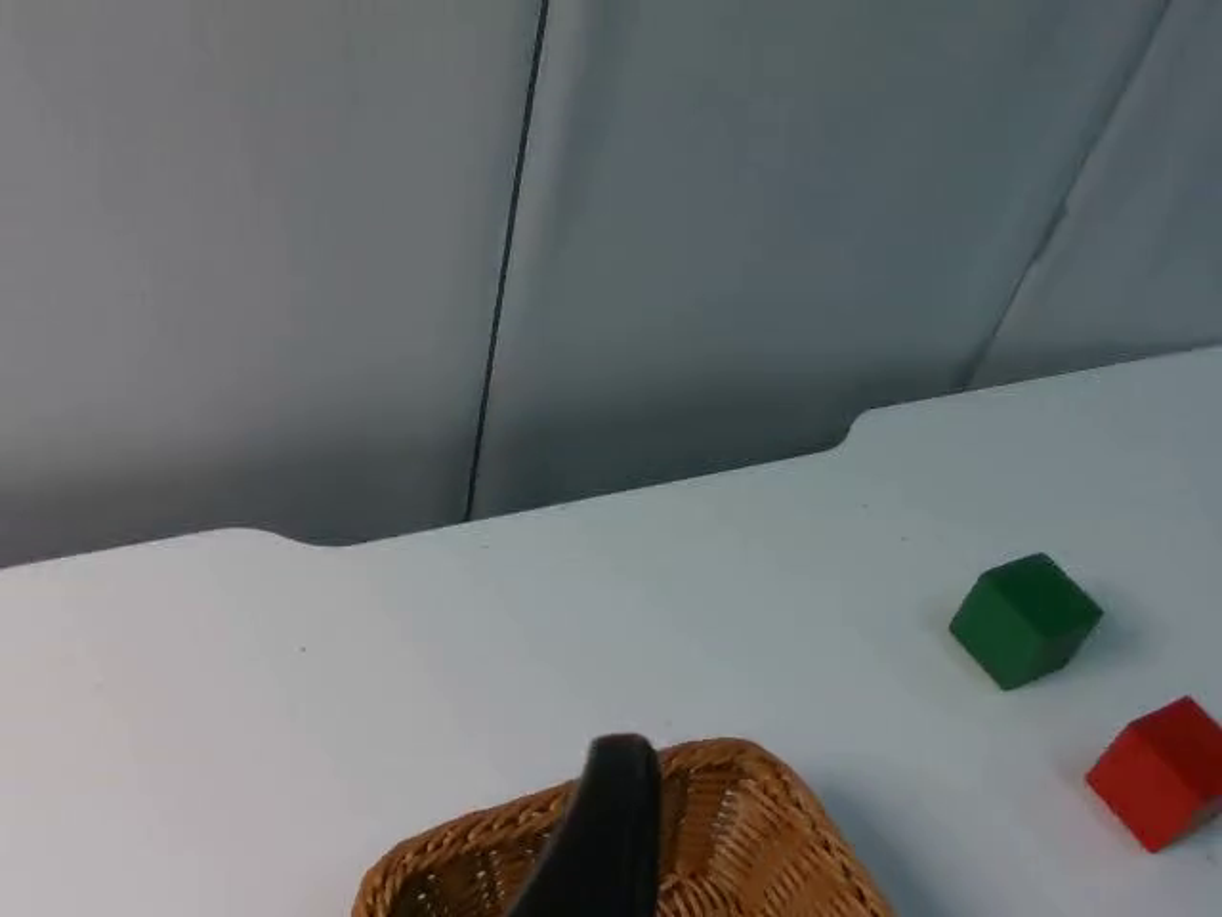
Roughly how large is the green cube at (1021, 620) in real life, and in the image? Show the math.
Actual size ≈ 6.9 cm
Opposite edges: (980, 662), (1066, 576)
Size in pixels = √((1066 - 980)² + (662 - 576)²) = 122 px
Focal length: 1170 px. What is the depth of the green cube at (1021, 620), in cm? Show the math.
Depth = focal length · actual size / size in pixels = 1170 · 6.9 / 122 = 66.2 cm
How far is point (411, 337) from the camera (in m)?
0.663
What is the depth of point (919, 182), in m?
0.750
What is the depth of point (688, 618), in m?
0.671
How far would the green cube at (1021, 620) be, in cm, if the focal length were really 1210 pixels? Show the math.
Depth = focal length · actual size / size in pixels = 1210 · 6.9 / 122 = 68.4 cm
